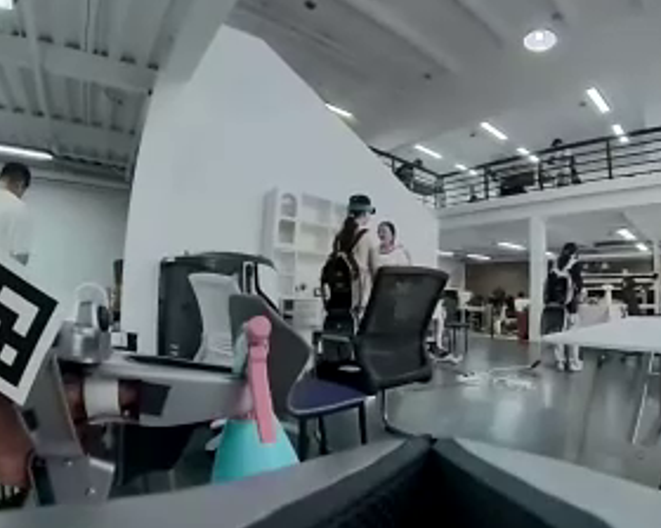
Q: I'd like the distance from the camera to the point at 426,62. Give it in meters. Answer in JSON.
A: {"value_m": 6.74}
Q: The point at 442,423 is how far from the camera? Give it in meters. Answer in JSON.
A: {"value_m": 2.08}
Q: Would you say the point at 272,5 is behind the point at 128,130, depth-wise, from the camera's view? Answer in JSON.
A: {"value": true}
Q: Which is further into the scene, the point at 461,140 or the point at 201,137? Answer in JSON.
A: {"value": "point at 461,140"}
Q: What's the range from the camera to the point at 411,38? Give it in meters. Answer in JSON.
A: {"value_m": 6.04}
